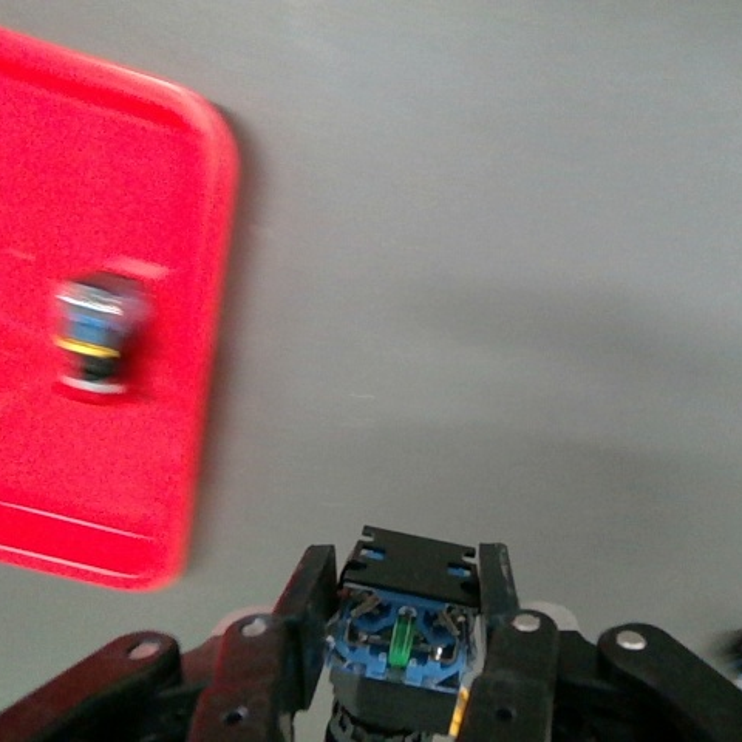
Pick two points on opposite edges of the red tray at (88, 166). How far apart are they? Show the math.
Physical size ≈ 33.1 cm
Opposite edges: (91, 59), (91, 582)
Size in pixels = 582 − 59 = 523 px
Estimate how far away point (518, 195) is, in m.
0.339
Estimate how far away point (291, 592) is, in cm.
13.4
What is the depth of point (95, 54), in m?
0.317
